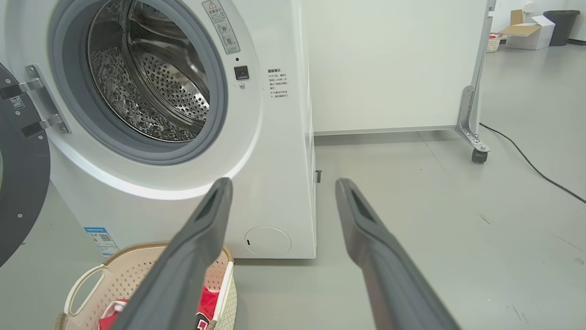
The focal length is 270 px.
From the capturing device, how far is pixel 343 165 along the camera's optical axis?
994 mm

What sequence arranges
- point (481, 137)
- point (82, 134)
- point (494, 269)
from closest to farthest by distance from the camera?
1. point (82, 134)
2. point (494, 269)
3. point (481, 137)

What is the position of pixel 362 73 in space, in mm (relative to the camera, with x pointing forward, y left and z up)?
(956, -245, 325)

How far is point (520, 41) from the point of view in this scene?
7.953 ft

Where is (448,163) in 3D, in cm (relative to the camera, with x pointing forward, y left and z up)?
(95.2, -53.4, 0.4)

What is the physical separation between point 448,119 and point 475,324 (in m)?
0.749

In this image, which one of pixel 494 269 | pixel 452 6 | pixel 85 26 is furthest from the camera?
pixel 452 6

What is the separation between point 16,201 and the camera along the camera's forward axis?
0.394m

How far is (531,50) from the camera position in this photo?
2332 millimetres

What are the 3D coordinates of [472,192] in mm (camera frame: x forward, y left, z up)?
(809, -525, -80)

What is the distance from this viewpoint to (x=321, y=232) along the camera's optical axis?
709mm

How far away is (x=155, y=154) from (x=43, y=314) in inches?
19.23

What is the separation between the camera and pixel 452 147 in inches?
40.91

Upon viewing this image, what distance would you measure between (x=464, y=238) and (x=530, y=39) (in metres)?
2.712

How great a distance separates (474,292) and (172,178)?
647 mm

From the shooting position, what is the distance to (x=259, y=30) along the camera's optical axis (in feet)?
1.170

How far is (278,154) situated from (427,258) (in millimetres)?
432

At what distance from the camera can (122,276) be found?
517mm

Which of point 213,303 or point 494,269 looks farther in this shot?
point 494,269

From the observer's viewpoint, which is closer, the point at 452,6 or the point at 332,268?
the point at 332,268

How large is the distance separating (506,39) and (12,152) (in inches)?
133.00

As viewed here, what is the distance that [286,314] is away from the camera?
1.723 feet

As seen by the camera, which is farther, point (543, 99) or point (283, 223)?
point (543, 99)
